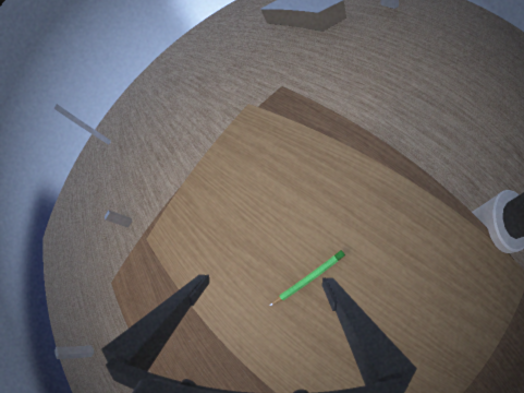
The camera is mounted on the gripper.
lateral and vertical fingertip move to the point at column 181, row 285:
15cm to the left, 9cm down
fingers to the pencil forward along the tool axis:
10cm
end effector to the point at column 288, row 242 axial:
13cm
